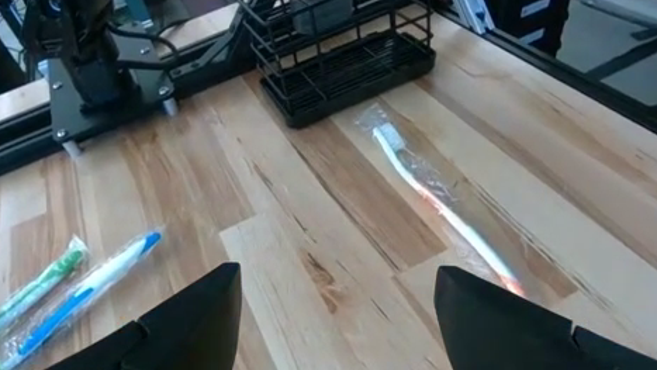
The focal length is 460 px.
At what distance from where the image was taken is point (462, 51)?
465 millimetres

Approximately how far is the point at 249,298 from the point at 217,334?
0.22 m

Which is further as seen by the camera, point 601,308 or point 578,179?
point 578,179

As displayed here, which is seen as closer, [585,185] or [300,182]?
[585,185]

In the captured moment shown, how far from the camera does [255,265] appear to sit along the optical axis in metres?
0.32

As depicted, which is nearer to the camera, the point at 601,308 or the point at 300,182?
the point at 601,308

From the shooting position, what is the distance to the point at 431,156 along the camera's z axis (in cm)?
36.7

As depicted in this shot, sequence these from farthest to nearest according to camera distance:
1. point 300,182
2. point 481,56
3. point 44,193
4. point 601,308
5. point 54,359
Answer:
1. point 481,56
2. point 44,193
3. point 300,182
4. point 54,359
5. point 601,308

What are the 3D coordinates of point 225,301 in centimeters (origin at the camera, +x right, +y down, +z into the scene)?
(-2.1, 2.4, 9.0)

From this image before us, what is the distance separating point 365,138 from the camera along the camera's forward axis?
0.39 meters

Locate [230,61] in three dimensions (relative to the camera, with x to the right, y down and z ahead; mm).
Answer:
(-105, -131, 487)

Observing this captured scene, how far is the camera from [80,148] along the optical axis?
0.45 metres

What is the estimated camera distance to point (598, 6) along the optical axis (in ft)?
7.14

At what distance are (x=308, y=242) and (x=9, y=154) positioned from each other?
33.4 cm

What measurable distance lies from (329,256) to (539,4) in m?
0.51

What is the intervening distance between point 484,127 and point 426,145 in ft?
0.16

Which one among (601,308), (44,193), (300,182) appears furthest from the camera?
(44,193)

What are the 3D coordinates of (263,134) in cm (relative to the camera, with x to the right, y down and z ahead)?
(-6.0, -4.6, 42.0)

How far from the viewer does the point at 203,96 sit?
485 mm

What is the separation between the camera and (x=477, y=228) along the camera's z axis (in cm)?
31.0

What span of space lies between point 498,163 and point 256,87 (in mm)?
255

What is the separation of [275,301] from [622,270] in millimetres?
209

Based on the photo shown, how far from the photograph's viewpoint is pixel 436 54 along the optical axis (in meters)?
0.47
